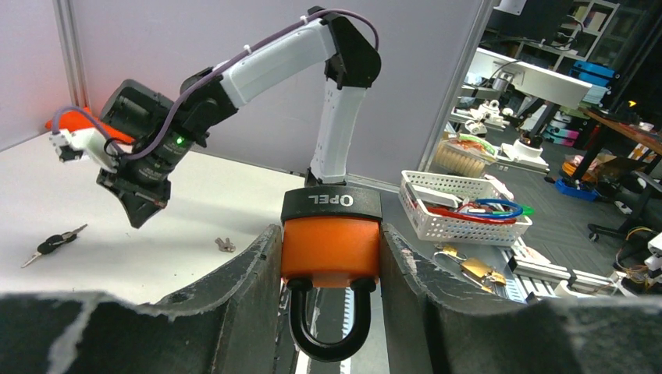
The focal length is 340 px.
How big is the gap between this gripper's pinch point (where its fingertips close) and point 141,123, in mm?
418

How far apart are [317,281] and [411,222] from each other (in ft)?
2.456

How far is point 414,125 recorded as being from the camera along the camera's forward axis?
3.096ft

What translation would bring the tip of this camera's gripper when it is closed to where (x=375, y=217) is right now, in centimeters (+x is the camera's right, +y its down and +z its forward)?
(1.9, -0.5, 0.0)

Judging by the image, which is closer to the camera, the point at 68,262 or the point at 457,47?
the point at 68,262

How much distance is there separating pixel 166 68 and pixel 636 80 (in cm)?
499.5

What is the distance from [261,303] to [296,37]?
1.523ft

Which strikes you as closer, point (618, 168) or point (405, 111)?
point (405, 111)

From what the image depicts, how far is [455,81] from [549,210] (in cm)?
282.7

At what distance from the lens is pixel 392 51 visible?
0.850 m

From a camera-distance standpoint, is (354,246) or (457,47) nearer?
(354,246)

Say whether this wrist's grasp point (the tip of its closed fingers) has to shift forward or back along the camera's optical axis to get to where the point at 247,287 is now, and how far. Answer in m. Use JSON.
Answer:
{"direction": "back", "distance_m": 0.066}

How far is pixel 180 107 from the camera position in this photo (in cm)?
46.8

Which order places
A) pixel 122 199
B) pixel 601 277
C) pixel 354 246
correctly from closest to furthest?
pixel 354 246 < pixel 122 199 < pixel 601 277

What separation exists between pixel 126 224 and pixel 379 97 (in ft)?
2.185

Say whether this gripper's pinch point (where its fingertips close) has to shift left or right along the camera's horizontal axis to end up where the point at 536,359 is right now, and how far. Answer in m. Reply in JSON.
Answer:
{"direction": "right", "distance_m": 0.025}

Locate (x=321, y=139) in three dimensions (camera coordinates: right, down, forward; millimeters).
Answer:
(-29, -91, 637)

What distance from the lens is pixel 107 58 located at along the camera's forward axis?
918mm

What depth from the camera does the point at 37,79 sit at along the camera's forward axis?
2.753 feet

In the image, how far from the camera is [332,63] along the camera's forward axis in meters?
0.566

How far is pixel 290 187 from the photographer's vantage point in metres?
0.895

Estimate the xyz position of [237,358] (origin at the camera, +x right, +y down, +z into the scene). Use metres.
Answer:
(-0.022, 0.038, 0.074)

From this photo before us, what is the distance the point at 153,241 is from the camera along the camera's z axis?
627 mm

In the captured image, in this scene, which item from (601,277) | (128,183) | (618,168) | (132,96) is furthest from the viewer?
(618,168)

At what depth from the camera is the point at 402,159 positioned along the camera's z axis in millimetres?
1001

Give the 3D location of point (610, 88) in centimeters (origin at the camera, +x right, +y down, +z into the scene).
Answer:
(315.9, -115.3, 384.5)

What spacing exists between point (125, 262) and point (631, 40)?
5391 mm
